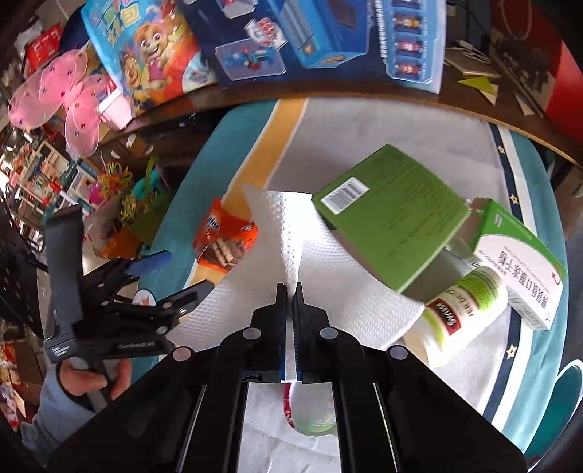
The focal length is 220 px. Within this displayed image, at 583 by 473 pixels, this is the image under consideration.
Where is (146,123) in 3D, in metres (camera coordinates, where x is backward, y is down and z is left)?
(-0.476, -0.312, 0.396)

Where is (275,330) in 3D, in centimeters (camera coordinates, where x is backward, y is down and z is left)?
(-8.2, 3.8, 0.5)

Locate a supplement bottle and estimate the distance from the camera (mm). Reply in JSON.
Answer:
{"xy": [466, 306], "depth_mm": 116}

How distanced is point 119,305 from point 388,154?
0.817 feet

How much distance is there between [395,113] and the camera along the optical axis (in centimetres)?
26.5

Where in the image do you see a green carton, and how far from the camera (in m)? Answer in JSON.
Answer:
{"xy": [390, 222], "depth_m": 0.147}

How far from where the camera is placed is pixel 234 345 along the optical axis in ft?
0.231

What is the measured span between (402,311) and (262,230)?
0.101m

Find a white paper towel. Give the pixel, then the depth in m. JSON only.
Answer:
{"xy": [310, 262], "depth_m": 0.140}

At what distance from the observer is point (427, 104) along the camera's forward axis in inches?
9.85

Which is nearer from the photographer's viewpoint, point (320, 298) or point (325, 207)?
point (320, 298)

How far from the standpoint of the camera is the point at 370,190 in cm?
16.1

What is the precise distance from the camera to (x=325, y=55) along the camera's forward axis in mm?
261

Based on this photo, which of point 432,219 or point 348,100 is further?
point 348,100

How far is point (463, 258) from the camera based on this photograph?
0.547 ft

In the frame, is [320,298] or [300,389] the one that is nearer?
[320,298]

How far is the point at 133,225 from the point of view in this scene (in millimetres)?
665

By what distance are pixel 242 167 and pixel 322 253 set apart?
8.12 inches

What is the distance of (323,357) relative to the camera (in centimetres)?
7.0

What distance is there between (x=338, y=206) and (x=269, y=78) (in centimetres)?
33.0
